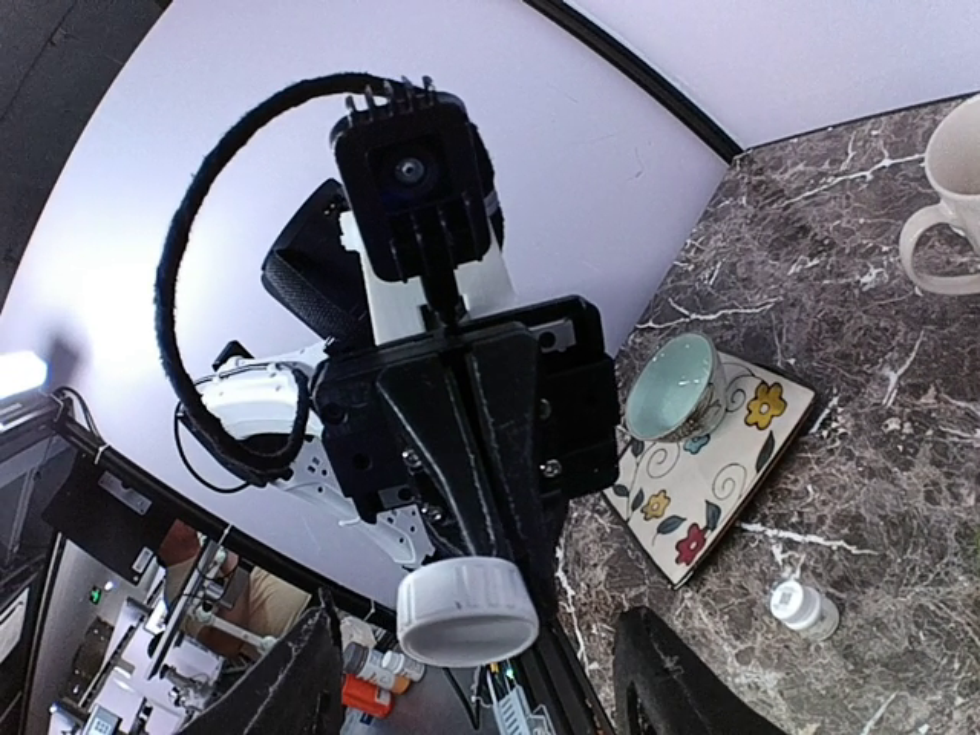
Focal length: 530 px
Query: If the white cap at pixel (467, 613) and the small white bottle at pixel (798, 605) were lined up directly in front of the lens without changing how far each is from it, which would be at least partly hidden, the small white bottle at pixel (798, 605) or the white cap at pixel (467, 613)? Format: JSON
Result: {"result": "the small white bottle"}
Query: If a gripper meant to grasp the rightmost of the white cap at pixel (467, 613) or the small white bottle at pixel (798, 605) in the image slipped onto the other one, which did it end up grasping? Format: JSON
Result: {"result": "the white cap"}
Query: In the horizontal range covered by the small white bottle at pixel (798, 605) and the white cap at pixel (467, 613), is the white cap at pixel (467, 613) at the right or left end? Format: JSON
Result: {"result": "left"}
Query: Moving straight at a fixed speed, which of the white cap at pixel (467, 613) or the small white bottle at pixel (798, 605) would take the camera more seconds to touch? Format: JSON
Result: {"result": "the small white bottle"}
